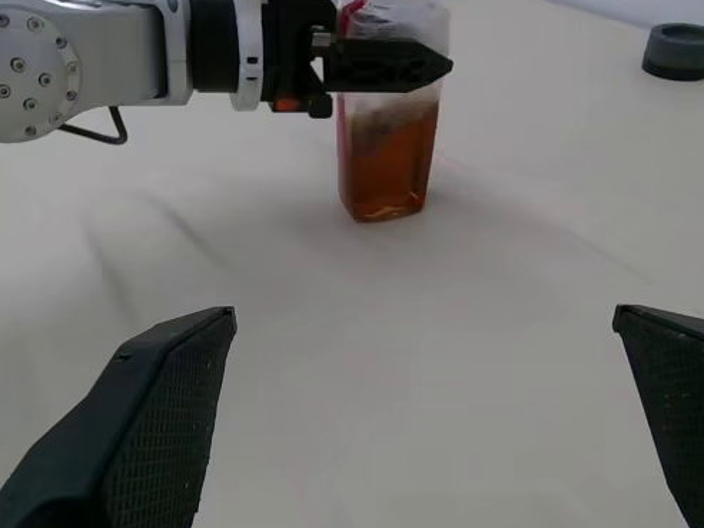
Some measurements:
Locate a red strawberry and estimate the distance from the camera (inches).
The camera can't see the red strawberry from here.
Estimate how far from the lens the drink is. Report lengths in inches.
13.5 inches, roughly.
